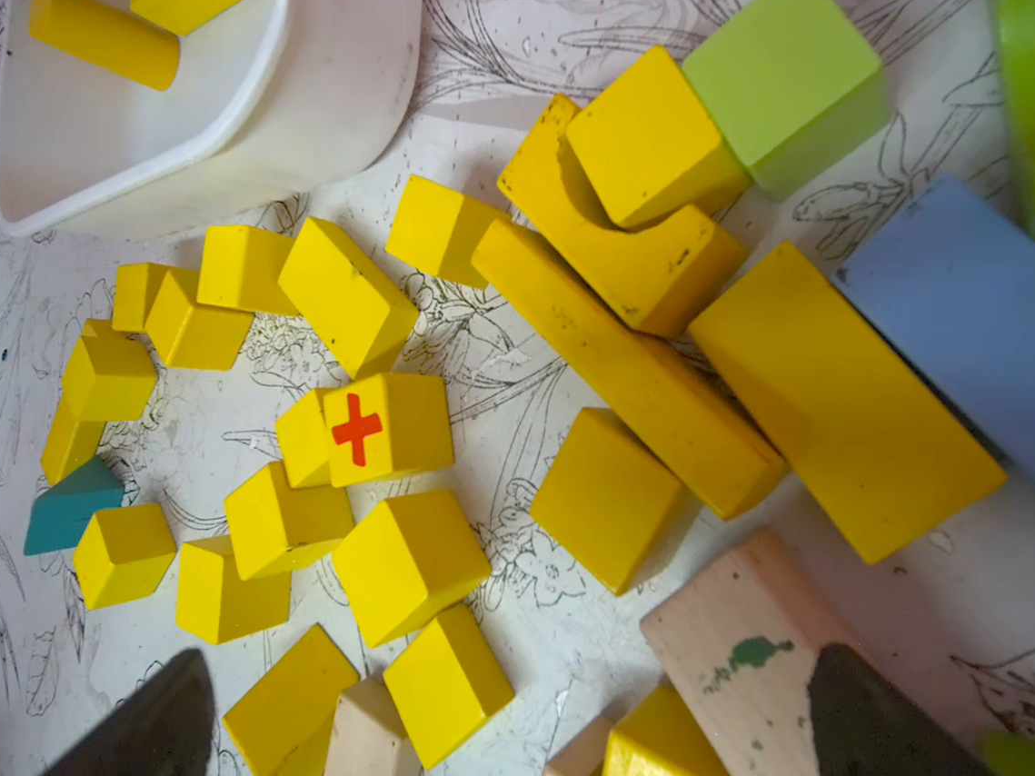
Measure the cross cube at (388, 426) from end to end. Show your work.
Real size ≈ 3.8 cm
Edge pixels: (330, 433), (448, 420)
Size in the image = √((448 - 330)² + (433 - 420)²) = 119 px
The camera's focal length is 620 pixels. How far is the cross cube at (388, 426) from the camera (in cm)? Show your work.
Distance = focal length · real size / size in the image = 620 · 3.8 / 119 = 19.8 cm
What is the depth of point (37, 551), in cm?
30.5
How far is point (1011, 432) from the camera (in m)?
0.113
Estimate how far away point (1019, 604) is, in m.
0.122
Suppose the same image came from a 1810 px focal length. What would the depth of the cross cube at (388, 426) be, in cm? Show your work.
Distance = focal length · real size / size in the image = 1810 · 3.8 / 119 = 57.8 cm
